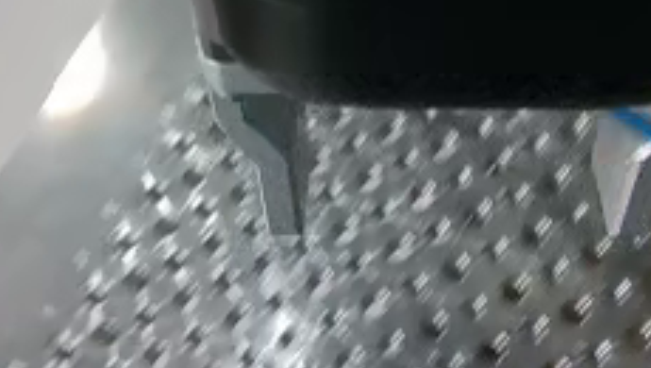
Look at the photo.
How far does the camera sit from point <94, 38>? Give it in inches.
13.7 in
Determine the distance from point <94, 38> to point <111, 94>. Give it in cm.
2.8 cm
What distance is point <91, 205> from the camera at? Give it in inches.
12.5 in
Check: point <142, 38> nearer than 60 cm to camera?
yes
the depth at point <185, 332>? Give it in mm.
289 mm
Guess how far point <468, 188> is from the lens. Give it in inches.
11.4 in
